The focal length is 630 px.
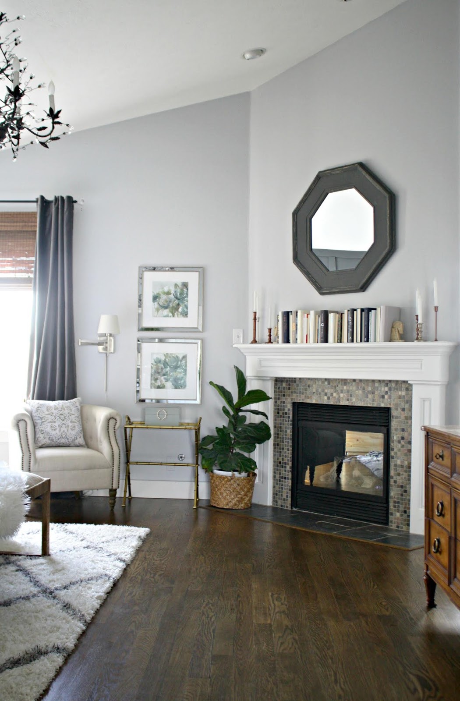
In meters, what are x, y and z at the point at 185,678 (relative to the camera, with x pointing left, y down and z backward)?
(0.15, 1.14, -2.17)

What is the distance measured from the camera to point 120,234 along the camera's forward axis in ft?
17.7

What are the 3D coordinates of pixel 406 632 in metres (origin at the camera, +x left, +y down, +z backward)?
(-0.73, 1.17, -2.59)

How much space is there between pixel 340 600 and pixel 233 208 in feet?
11.0

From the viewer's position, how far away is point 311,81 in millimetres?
4801

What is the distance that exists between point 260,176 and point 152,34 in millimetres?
1460

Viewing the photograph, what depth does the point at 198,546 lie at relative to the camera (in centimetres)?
380

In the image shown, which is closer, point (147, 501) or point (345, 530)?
point (345, 530)

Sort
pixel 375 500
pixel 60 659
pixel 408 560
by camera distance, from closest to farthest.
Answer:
pixel 60 659 < pixel 408 560 < pixel 375 500

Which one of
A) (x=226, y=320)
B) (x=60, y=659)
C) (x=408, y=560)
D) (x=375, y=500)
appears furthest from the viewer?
(x=226, y=320)

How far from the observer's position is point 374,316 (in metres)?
4.26

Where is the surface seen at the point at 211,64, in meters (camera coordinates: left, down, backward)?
(0.13, -2.11, -4.62)

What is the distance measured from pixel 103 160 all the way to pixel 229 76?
1321 mm

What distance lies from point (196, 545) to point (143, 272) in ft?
8.08

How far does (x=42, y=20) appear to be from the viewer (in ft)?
12.0

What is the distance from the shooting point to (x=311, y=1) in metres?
3.92

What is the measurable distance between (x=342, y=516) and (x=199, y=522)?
1.05m

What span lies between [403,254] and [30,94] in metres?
2.99

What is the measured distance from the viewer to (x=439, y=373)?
3992 mm

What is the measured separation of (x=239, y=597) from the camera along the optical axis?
2.96 m

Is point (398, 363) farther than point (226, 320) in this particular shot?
No

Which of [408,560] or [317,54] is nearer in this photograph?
[408,560]

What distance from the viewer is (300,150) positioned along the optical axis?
191 inches
